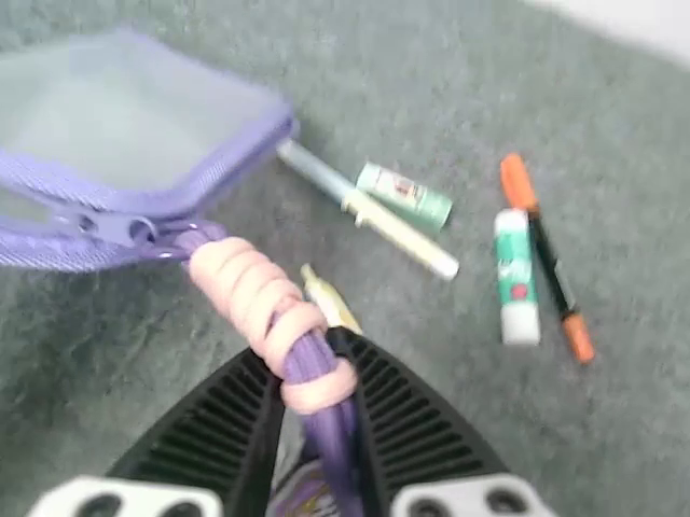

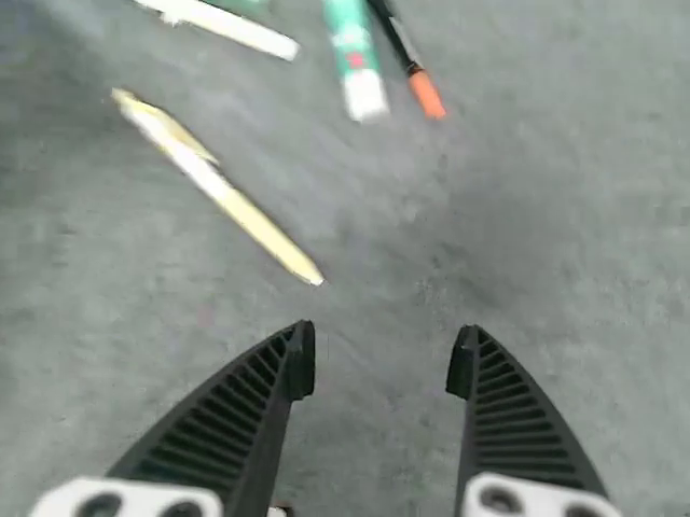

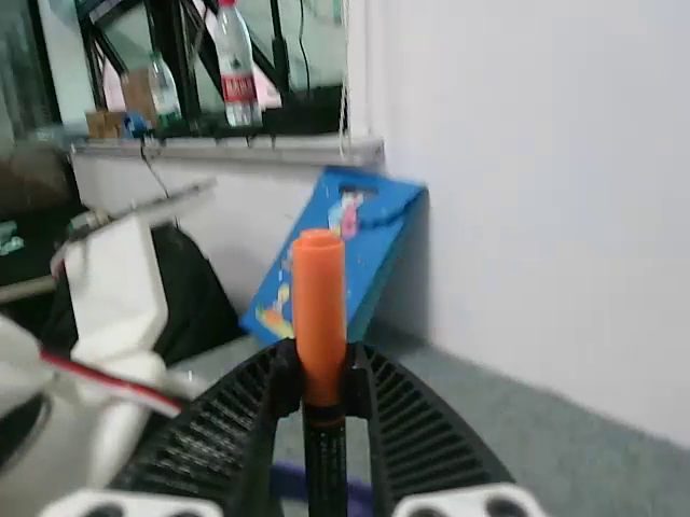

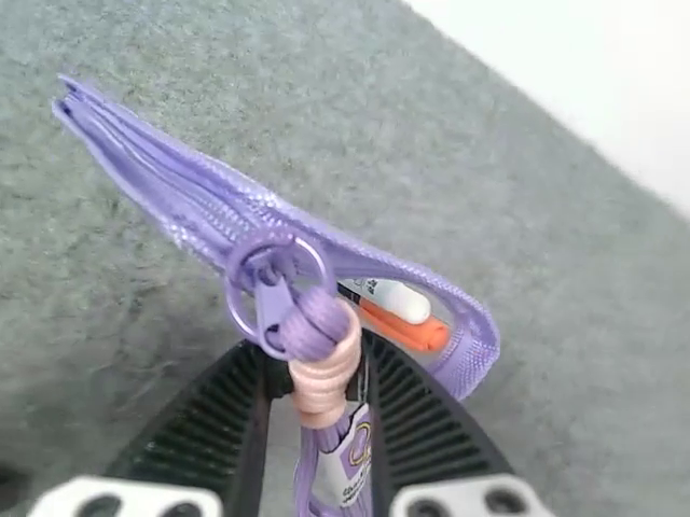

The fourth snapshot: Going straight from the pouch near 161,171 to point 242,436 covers 7.5 cm.
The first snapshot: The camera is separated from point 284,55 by 35.4 cm.
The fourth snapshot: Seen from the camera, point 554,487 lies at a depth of 30.7 cm.
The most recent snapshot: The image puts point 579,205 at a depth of 41.1 cm.
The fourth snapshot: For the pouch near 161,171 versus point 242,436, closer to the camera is point 242,436.
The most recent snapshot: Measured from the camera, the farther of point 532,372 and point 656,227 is point 656,227.
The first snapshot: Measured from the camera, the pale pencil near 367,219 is 29.7 cm away.
